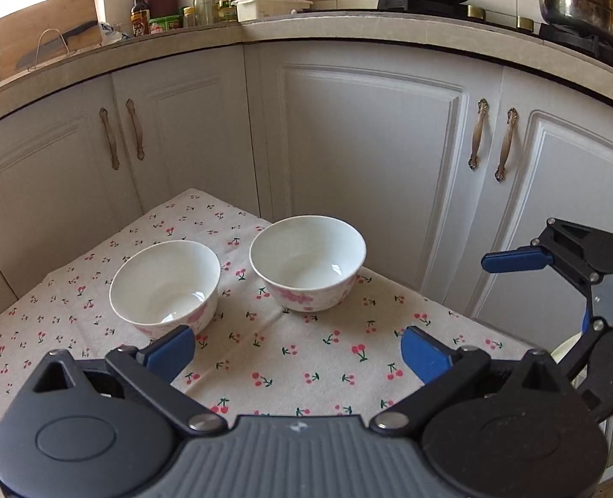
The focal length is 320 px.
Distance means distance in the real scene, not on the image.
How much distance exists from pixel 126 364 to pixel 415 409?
8.4 cm

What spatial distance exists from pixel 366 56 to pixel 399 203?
13.49 inches

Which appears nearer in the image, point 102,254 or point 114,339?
point 114,339

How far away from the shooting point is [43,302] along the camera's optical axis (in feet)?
1.005

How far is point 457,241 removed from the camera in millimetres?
654

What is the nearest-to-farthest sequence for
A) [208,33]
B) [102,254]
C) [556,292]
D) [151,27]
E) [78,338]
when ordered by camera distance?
[78,338], [102,254], [556,292], [208,33], [151,27]

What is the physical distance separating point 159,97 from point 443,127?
0.611 m

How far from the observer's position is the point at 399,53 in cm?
51.3

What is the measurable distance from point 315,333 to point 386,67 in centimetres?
53.6

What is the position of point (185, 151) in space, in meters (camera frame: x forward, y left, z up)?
(0.727, 0.301, 0.244)

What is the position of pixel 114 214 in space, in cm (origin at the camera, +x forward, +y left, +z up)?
(63.3, 44.0, 8.2)

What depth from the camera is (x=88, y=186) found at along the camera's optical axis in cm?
55.3

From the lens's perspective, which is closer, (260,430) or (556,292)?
(260,430)

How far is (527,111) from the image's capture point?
1.359 ft

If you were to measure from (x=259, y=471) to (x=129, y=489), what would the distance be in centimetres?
2.2

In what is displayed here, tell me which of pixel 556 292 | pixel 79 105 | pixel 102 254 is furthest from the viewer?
pixel 556 292

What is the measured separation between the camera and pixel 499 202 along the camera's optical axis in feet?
1.771

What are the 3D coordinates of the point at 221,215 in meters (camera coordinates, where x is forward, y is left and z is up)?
(0.445, 0.123, 0.049)

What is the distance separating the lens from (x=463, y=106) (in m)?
0.500

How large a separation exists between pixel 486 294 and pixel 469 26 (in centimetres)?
57.2

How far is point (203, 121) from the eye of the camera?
73.2cm

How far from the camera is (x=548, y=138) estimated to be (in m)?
0.412

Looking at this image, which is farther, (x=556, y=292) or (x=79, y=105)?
(x=556, y=292)
